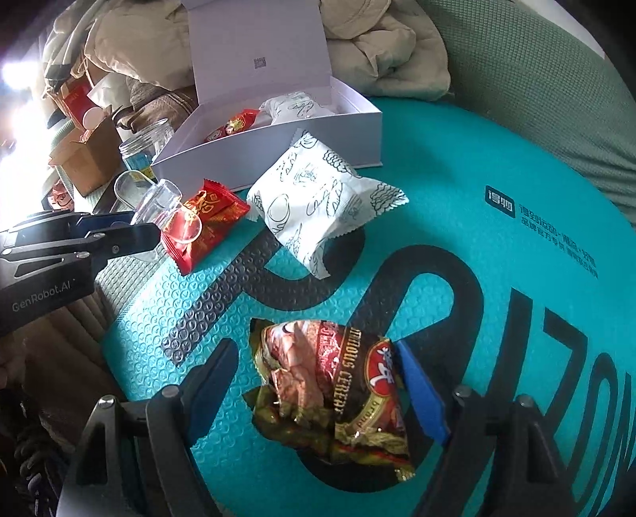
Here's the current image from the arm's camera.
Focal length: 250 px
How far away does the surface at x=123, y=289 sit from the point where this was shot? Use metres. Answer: 0.180
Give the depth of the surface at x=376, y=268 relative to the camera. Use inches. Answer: 6.5
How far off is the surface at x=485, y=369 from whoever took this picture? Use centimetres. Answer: 11.9
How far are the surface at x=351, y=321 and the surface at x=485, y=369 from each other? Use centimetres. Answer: 9.6
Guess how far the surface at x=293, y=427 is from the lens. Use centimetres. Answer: 8.9
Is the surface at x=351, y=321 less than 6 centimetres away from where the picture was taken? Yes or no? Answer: no
